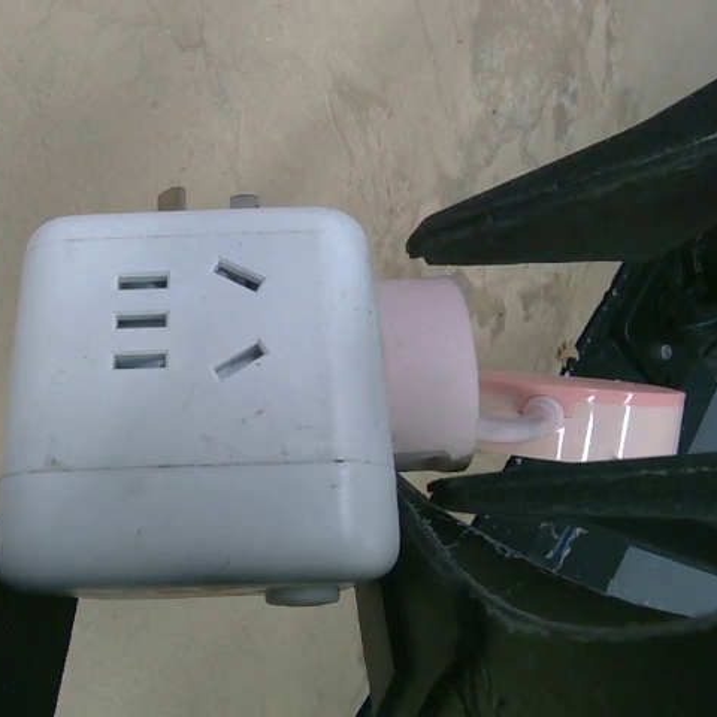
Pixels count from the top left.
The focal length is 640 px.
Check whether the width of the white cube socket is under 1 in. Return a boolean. false
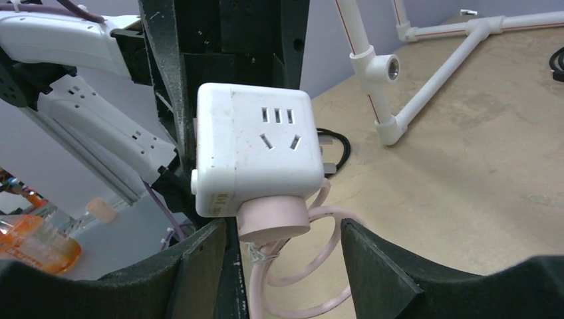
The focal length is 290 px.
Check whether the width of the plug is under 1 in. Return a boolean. false
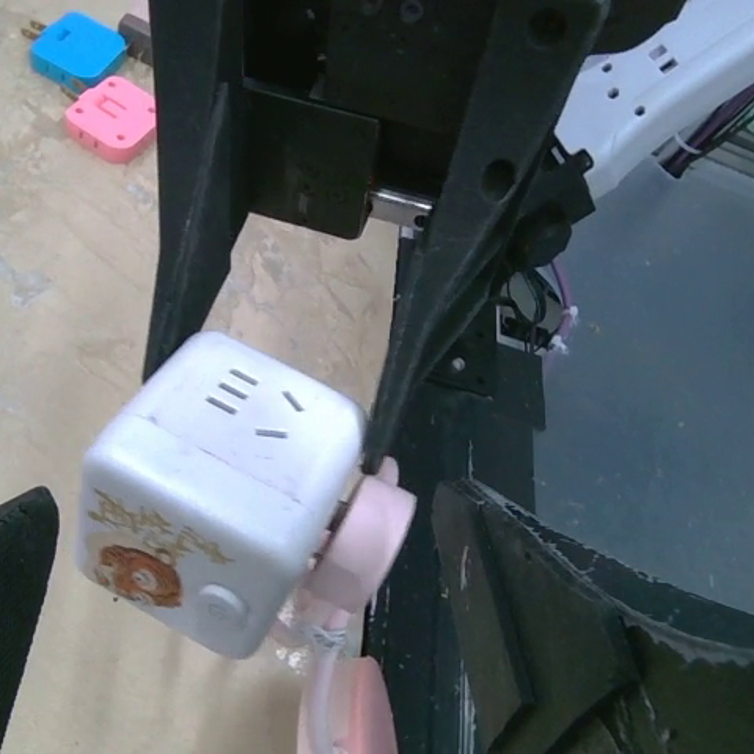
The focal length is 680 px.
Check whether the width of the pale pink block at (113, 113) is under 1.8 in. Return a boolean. false
